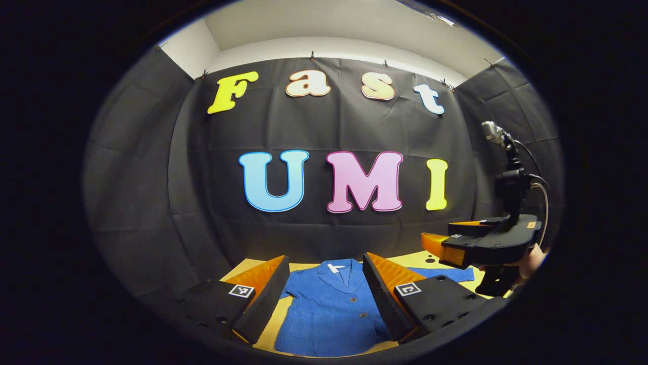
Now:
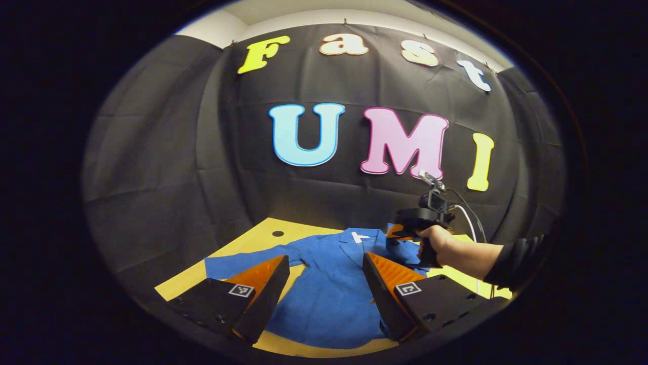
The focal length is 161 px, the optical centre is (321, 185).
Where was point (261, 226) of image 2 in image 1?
[241, 266]
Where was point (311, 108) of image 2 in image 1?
[278, 156]
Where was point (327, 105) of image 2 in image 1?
[292, 152]
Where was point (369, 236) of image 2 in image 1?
[344, 266]
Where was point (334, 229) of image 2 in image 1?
[311, 264]
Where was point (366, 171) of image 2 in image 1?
[333, 211]
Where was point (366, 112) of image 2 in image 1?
[328, 157]
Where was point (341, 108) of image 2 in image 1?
[305, 155]
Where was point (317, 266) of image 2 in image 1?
[304, 296]
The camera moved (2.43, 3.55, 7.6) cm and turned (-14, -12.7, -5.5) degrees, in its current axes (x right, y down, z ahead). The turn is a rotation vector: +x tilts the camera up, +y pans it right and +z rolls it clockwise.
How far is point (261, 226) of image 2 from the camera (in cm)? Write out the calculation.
In image 1: (241, 266)
Lens distortion: too large to triangulate
Depth by eye ≈ 81.3 cm
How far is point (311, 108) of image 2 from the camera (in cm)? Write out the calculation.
In image 1: (278, 156)
Lens distortion: too large to triangulate
Depth by eye ≈ 68.7 cm
